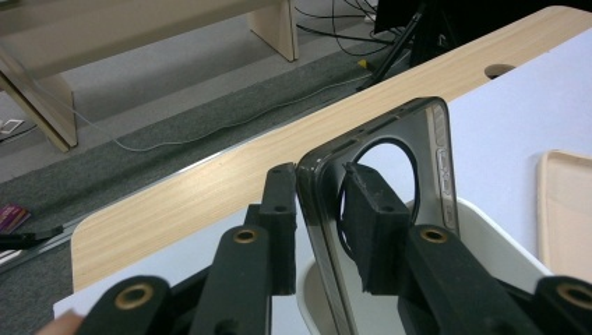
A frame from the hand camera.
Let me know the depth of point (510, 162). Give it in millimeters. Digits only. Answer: 283
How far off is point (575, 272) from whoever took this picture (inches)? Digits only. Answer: 8.4
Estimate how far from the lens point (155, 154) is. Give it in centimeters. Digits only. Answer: 134.5
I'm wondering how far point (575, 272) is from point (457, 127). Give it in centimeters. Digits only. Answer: 16.0
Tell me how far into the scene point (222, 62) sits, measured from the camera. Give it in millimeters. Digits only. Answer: 1804
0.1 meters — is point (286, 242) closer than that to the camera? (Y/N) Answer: Y.
